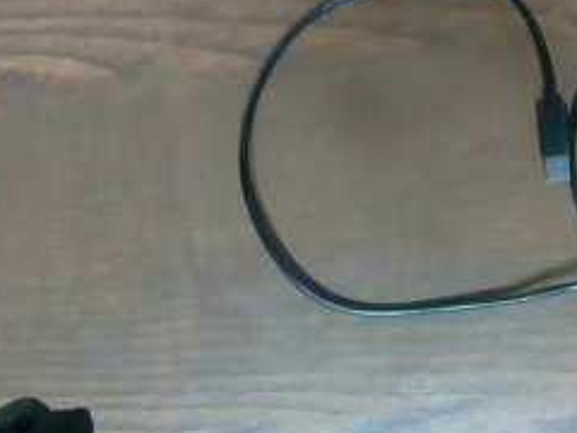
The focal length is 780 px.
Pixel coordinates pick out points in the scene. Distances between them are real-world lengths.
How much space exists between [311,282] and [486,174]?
104mm

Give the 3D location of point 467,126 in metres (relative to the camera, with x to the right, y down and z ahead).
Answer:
(0.093, -0.047, 0.396)

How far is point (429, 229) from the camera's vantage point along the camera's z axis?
392 millimetres

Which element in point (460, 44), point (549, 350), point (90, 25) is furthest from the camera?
point (90, 25)

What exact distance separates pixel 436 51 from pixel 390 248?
10.7 cm

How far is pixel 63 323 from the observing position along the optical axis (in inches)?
16.20

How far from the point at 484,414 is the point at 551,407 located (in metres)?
0.033

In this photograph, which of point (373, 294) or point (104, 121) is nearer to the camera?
point (373, 294)

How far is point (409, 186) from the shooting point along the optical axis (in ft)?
1.299

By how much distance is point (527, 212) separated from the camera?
1.265ft

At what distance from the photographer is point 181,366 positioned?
0.401 meters

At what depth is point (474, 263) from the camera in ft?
1.267

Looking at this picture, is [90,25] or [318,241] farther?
[90,25]

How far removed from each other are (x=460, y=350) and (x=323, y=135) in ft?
0.422

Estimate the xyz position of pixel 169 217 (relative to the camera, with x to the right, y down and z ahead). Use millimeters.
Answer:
(-57, 0, 411)

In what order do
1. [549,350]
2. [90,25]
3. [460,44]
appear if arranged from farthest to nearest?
[90,25] → [460,44] → [549,350]

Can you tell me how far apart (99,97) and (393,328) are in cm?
19.2

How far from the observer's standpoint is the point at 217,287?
0.403 m

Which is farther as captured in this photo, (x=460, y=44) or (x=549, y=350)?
(x=460, y=44)

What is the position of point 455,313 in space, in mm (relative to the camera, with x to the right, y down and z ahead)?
(84, 49, 385)

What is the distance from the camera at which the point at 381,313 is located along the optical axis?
1.277ft

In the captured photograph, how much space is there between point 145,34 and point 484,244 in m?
0.208

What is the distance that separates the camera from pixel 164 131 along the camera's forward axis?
41.8 cm
